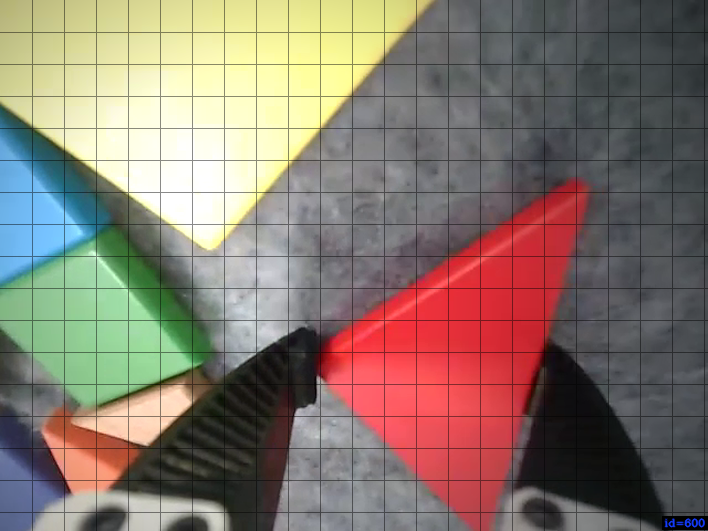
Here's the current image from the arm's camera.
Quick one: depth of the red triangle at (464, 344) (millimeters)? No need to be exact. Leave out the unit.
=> 108
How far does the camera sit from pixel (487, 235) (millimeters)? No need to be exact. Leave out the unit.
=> 100
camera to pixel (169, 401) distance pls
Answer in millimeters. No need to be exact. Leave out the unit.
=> 118
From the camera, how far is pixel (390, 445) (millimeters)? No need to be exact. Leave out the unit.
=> 127
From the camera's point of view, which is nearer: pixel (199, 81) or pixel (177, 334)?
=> pixel (199, 81)
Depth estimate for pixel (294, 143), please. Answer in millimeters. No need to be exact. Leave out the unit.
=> 92
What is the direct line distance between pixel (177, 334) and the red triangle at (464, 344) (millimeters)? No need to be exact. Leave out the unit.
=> 62
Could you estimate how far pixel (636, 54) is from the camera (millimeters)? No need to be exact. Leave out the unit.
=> 82
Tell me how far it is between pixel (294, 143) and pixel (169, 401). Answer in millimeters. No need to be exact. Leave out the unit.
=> 68
